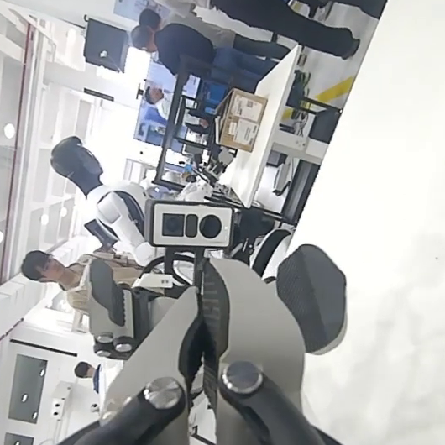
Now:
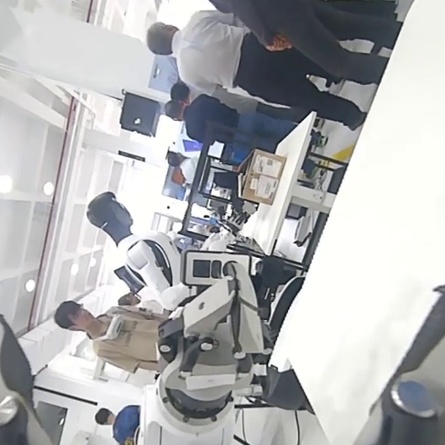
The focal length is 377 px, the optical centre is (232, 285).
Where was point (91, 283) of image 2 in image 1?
[63, 234]
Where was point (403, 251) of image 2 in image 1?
[420, 211]
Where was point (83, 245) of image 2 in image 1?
[52, 194]
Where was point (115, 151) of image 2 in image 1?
[80, 88]
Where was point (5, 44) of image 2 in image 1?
out of view
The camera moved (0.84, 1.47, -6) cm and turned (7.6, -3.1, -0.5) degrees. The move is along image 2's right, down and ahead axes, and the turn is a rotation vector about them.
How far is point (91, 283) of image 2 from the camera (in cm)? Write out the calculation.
Match in image 1: (63, 234)
Lens distortion: small
Without the rotation = (63, 234) rotated by (-7.6, 3.1, 0.5) degrees = (89, 284)
Parallax in x = 89 - 91 = -2 px, too small to triangulate
Depth ≈ 560.9 cm
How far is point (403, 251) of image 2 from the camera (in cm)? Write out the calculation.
Match in image 1: (420, 211)
Lens distortion: small
Without the rotation = (420, 211) rotated by (-7.6, 3.1, 0.5) degrees = (443, 262)
Parallax in x = 443 - 403 = 40 px
Pixels from centre = 443 - 232 = 211 px
Depth = (focal length * move right - pixels from centre * move ahead) / parallax = (377 * 0.84 - 211 * (-6)) / 40 = (316.68 - (-1266)) / 40 = 1582.68 / 40 = 39.6 cm
